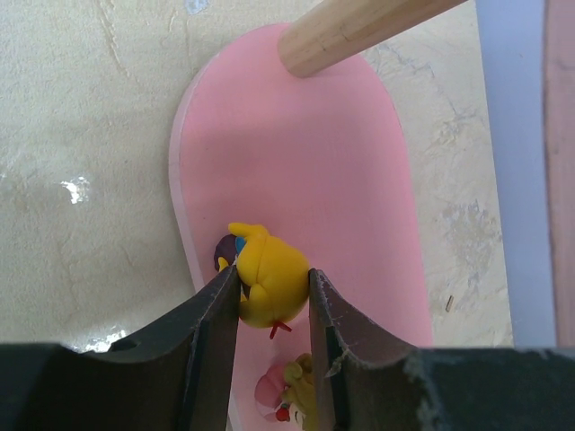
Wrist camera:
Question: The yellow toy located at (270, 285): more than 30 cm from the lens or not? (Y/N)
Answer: N

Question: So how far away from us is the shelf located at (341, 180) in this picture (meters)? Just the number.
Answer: 0.229

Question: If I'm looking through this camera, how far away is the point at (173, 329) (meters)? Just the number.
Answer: 0.083

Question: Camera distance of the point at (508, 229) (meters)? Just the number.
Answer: 0.457

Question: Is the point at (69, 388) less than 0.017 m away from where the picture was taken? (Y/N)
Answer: N

